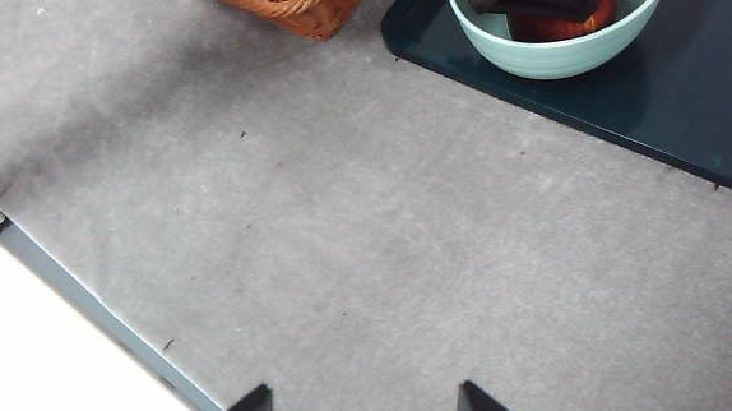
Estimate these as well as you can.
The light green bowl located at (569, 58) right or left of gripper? right
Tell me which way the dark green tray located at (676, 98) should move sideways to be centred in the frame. left
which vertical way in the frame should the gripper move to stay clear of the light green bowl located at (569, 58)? down
